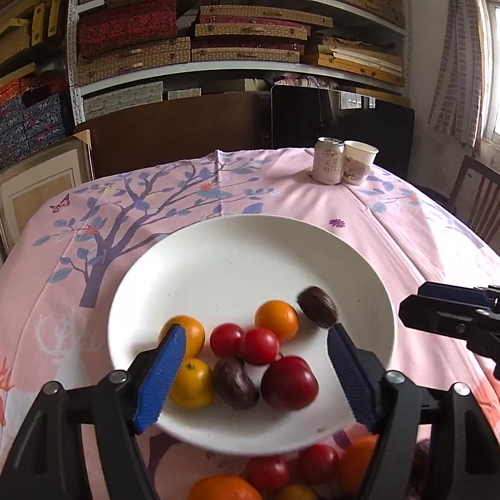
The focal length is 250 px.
If sunlight bounced off a mirror at the paper cup and landed on the orange @ (276, 315), which way in the frame would the reflected light travel, left or right? Return JSON.
=> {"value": "left"}
From the camera's viewpoint, on which side of the paper cup is the red fruit @ (260, 346) not located: left or right? Return JSON.
=> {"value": "right"}
With a dark bar growing down from the image's top, would the orange @ (276, 315) stay uncovered longer than the paper cup? Return JSON.
=> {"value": "yes"}
Looking from the bottom of the picture upward, is the paper cup seen earlier than the orange @ (276, 315)? Return JSON.
=> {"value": "no"}
If the camera fired its flash, would the paper cup catch less of that light than the red fruit @ (260, 346)? Return JSON.
=> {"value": "yes"}
